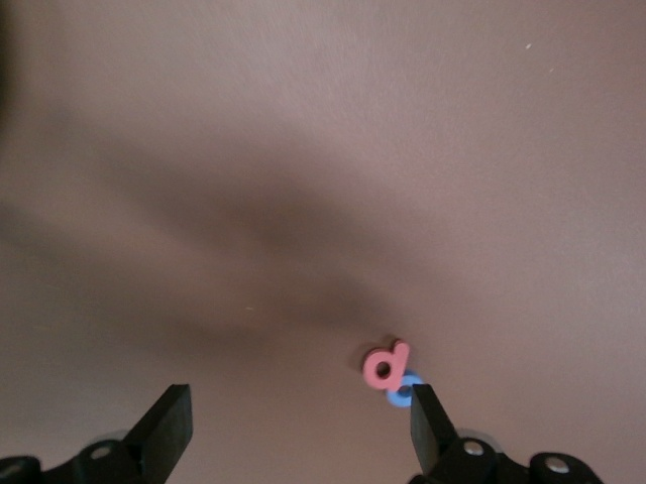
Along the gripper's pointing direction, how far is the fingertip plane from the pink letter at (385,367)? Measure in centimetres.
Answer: 8.9cm
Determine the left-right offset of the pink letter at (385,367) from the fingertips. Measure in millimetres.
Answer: right by 49mm
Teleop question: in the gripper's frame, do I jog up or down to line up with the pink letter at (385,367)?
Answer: down
